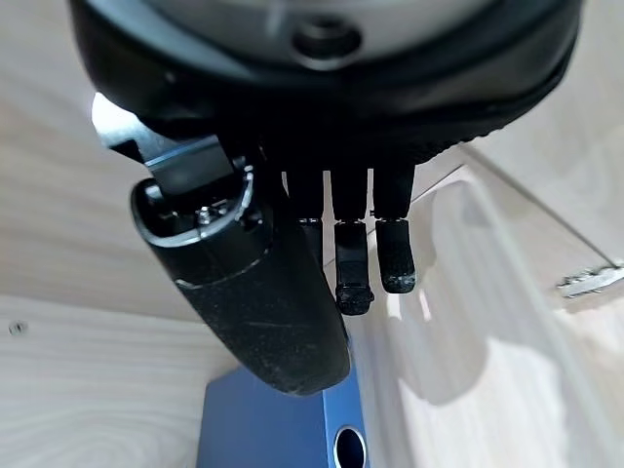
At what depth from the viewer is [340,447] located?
0.18 m

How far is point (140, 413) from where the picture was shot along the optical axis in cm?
31.7

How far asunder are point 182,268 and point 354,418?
17.5cm

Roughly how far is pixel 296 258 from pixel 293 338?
0.084ft

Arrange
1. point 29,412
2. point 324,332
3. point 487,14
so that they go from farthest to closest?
point 29,412 > point 324,332 > point 487,14

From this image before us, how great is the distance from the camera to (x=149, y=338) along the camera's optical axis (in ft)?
1.18

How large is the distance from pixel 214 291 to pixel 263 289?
0.01m

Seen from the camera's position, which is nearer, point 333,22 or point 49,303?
point 333,22

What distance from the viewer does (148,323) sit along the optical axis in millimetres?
365

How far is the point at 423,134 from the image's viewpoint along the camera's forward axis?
6.2 centimetres

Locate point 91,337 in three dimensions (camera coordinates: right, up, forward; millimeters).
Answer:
(-241, -103, 328)

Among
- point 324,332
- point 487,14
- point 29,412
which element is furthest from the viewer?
point 29,412

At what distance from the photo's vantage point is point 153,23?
42 mm

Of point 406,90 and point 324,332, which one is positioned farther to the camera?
point 324,332

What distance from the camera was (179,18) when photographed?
0.04m

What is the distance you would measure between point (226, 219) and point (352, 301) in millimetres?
104

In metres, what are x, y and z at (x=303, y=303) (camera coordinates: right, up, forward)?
(-0.002, -0.016, 0.078)

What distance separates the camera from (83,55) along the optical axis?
1.83 inches

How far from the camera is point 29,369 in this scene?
0.927 ft

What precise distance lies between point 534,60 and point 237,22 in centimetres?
4.9

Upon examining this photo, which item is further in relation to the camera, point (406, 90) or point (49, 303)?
point (49, 303)

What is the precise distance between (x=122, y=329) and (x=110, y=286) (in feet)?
0.22

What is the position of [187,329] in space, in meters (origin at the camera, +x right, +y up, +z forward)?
(-0.159, -0.110, 0.386)
